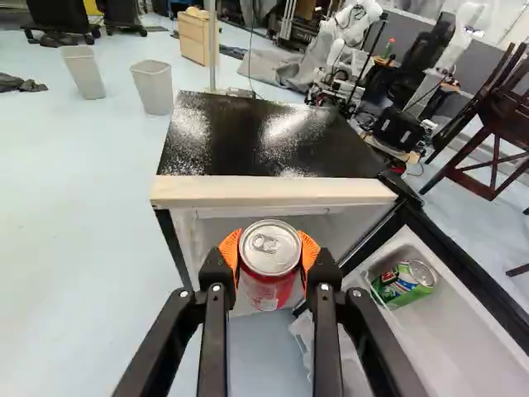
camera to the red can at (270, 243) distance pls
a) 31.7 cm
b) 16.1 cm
b) 16.1 cm
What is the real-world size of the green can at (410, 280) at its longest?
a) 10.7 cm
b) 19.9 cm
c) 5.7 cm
a) 10.7 cm
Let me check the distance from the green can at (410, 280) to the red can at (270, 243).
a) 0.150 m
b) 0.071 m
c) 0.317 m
c) 0.317 m
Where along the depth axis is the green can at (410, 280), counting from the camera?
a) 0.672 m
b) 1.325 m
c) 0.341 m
c) 0.341 m
